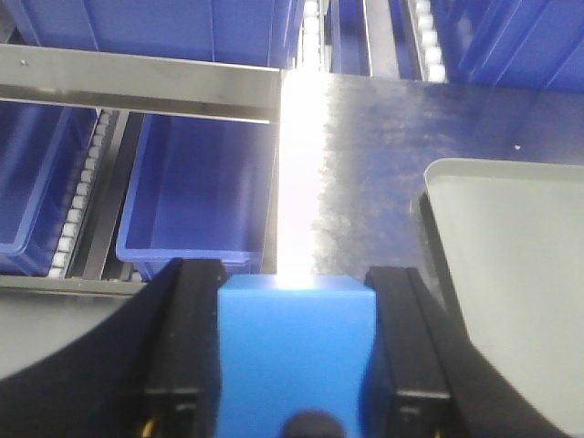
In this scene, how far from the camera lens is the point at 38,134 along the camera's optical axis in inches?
47.21

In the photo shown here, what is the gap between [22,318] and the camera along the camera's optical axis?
106.8cm

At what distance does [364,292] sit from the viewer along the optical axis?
95 millimetres

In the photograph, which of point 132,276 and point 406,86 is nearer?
point 406,86

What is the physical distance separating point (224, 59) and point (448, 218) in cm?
32.1

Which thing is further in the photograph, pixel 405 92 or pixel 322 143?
pixel 405 92

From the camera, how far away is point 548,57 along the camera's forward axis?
526 mm

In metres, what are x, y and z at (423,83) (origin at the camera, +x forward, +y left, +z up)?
(0.544, -0.171, 0.137)

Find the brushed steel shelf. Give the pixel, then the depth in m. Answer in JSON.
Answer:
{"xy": [138, 84], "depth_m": 0.578}

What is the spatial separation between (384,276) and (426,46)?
629 millimetres

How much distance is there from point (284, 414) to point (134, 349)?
3.3 cm

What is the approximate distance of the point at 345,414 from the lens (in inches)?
3.55

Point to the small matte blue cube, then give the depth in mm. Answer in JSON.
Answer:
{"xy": [294, 360], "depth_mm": 91}

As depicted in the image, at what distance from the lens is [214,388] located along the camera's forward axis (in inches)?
3.24

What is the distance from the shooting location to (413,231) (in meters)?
0.400

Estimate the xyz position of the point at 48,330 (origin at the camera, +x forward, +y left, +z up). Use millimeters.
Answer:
(1055, 537, -308)

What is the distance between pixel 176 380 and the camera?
0.245 feet

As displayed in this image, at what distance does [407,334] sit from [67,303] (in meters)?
1.170

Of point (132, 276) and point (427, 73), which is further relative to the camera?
point (132, 276)
